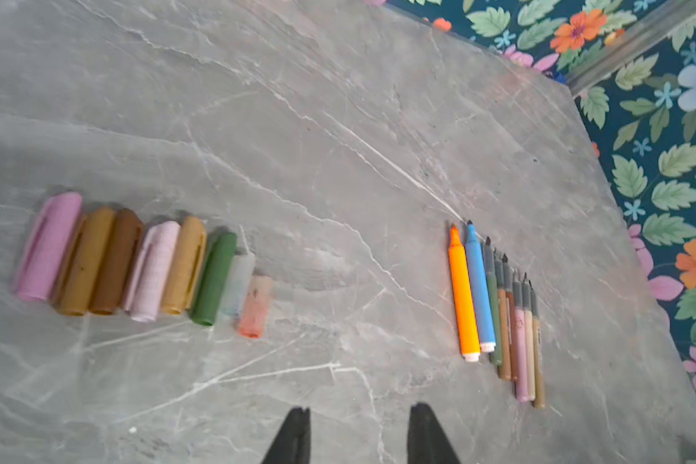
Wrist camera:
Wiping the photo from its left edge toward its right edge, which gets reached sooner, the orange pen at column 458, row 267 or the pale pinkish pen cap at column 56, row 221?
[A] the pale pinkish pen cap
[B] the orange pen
A

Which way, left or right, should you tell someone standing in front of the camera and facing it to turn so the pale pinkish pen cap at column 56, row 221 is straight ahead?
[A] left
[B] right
B

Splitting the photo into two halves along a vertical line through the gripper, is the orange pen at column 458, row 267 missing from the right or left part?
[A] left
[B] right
A

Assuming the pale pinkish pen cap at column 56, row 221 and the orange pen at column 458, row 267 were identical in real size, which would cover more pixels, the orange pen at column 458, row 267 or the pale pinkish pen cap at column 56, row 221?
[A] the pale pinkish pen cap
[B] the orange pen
A

